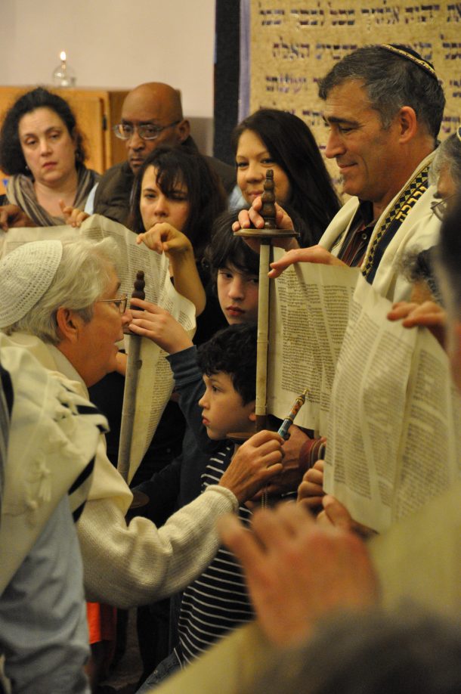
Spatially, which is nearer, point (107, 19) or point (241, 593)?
point (241, 593)

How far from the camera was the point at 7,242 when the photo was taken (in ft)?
10.5

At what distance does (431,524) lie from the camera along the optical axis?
1006mm

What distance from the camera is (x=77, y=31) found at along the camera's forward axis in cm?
676

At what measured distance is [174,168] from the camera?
320 centimetres

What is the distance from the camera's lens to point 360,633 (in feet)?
2.00

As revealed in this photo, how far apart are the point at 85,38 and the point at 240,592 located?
18.0 feet

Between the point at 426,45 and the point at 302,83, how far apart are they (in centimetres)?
71

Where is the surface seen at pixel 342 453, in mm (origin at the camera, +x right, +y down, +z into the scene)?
(190, 179, 1603)

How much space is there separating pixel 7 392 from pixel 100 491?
1.52 ft

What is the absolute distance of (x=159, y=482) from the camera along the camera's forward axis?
8.78 ft

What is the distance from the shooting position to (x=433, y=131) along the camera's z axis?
2.59 meters

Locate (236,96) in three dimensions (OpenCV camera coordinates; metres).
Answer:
(0.04, -1.51, 5.72)

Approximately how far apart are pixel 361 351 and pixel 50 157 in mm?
2859

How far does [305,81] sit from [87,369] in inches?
115

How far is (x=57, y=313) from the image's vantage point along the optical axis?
218cm

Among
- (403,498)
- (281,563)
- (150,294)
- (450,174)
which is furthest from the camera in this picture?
(150,294)

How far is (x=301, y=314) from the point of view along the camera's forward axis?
2105 millimetres

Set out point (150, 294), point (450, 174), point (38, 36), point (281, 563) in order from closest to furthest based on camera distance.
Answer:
point (281, 563) < point (450, 174) < point (150, 294) < point (38, 36)

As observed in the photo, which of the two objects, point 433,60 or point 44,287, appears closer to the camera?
point 44,287

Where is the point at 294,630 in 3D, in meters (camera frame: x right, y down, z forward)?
(0.05, 0.23, 0.76)

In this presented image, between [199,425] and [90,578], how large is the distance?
67 centimetres

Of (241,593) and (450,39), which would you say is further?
(450,39)
